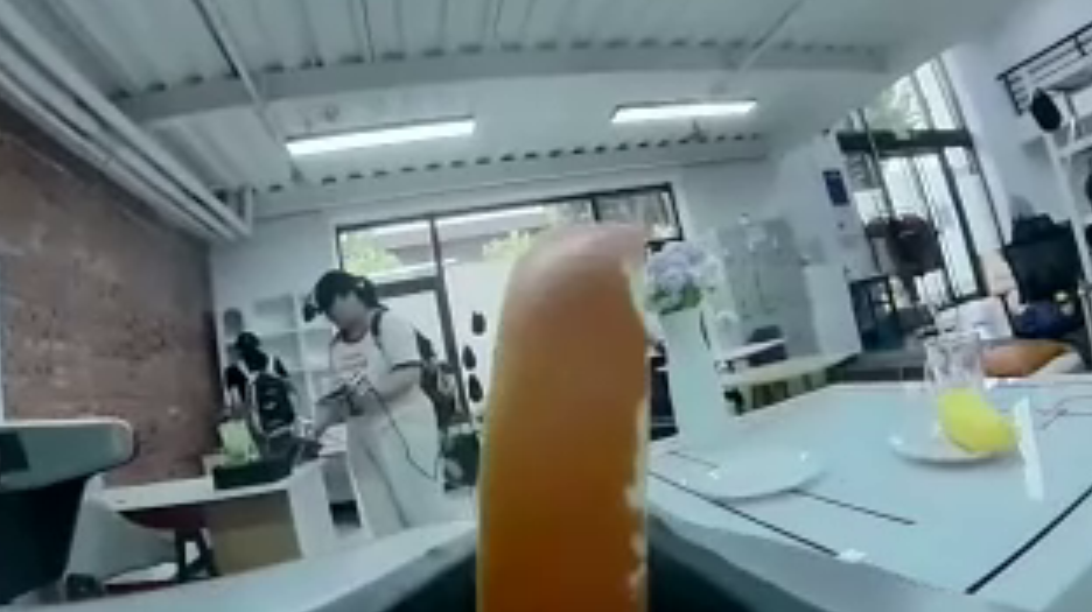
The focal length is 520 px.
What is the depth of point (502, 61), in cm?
320.7
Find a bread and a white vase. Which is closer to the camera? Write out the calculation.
Bread: at (565, 431), depth ≈ 8.6 cm
White vase: at (694, 396), depth ≈ 86.5 cm
Compare the depths: 8.6 < 86.5
Answer: bread
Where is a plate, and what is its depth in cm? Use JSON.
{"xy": [743, 477], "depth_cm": 63.3}
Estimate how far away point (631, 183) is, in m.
5.230
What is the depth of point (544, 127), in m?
4.487
